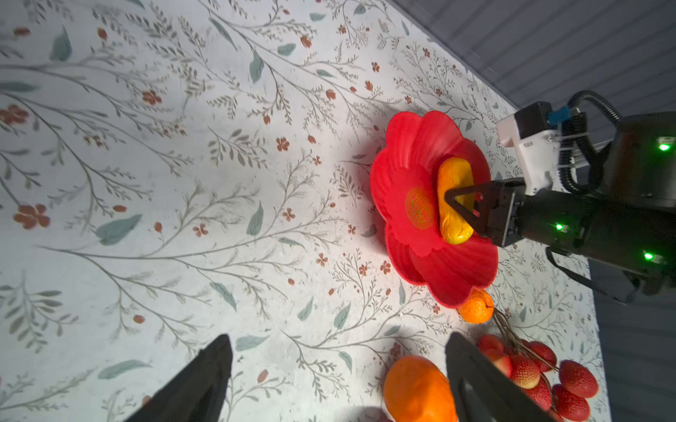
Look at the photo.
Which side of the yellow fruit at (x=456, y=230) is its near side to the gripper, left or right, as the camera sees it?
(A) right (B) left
(B)

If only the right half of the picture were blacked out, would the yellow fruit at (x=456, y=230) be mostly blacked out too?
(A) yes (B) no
(A)

